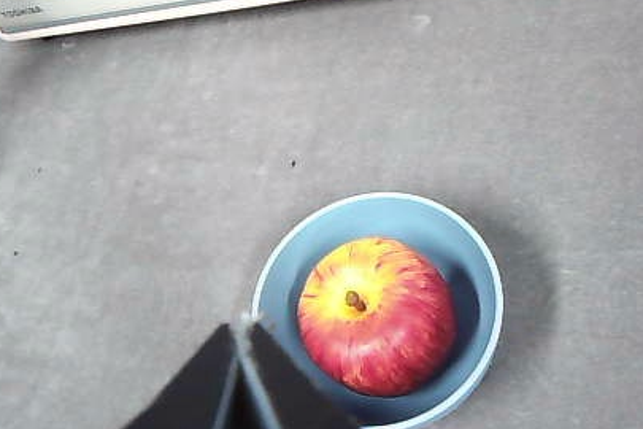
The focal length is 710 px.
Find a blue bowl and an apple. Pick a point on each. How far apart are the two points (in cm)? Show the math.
Blue bowl: pixel (418, 221), depth ≈ 36.9 cm
Apple: pixel (377, 316), depth ≈ 32.6 cm
Difference across the image ≈ 5.2 cm
Depth difference = 36.9 − 32.6 = 4.3 cm
Straight-line distance = √(difference across the image² + depth difference²) = √(5.2² + 4.3²) = 6.7 cm
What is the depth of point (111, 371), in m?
0.447
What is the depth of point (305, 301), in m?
0.350
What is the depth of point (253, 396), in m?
0.103
